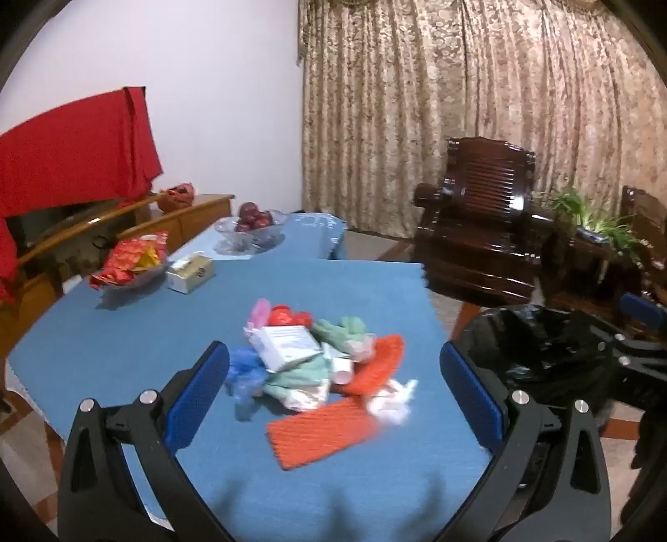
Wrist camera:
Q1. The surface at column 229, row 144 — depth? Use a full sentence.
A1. The scene depth at the surface at column 229, row 144 is 1.82 meters.

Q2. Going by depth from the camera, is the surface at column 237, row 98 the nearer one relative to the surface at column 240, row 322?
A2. No

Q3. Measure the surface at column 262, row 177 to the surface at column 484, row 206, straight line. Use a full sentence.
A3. The estimated distance from the surface at column 484, row 206 to the surface at column 262, row 177 is 1.94 meters.

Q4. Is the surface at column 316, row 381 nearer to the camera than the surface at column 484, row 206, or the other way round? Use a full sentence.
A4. Checking the surface at column 484, row 206 against the surface at column 316, row 381, the one with less depth is the surface at column 316, row 381.

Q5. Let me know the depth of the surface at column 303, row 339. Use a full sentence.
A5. The surface at column 303, row 339 sits 0.38 meters from the camera.

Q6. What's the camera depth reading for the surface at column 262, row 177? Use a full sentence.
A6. Judging by eye, the surface at column 262, row 177 is 2.24 meters from the camera.

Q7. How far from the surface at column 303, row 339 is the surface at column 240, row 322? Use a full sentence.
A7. From the surface at column 240, row 322 to the surface at column 303, row 339 it is 0.19 meters.

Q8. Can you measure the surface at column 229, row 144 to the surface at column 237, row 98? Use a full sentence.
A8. The distance separating the surface at column 229, row 144 and the surface at column 237, row 98 is roughly 0.44 meters.

